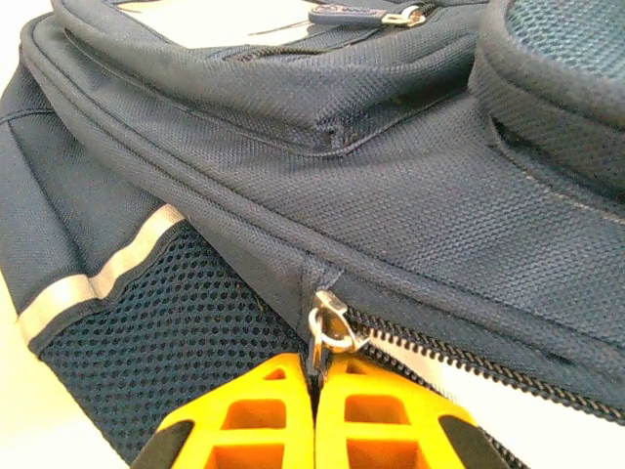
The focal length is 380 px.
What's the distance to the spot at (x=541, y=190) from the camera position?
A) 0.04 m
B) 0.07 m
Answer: B
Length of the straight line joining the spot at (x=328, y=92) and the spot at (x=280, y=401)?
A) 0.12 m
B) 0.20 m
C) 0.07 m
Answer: C
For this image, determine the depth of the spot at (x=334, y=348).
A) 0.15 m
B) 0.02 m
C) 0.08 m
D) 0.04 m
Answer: C
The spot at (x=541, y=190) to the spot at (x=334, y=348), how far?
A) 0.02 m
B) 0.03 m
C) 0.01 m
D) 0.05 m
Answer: D
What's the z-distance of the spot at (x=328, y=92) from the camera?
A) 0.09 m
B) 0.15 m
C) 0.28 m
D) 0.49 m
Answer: A
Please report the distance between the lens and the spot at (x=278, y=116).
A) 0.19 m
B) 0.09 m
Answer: B
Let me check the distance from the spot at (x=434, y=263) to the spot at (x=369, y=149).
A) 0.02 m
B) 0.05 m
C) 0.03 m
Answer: C
